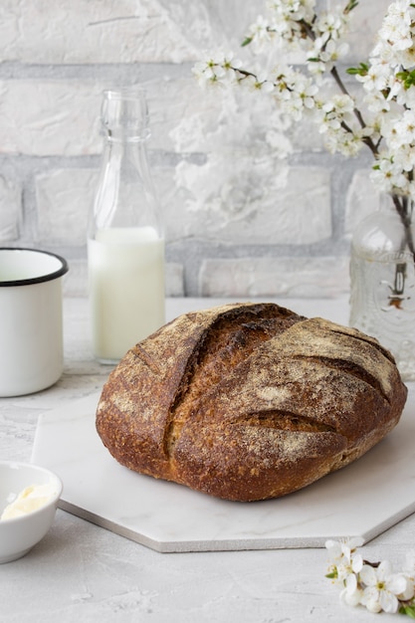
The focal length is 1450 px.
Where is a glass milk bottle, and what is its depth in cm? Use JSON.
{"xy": [125, 234], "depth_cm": 123.6}
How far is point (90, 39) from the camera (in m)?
1.363
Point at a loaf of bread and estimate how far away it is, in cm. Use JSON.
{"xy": [248, 402], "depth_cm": 96.5}
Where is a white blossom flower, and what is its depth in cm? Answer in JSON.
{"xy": [381, 587], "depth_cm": 85.7}
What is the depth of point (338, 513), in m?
0.949
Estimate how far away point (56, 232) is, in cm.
143.2
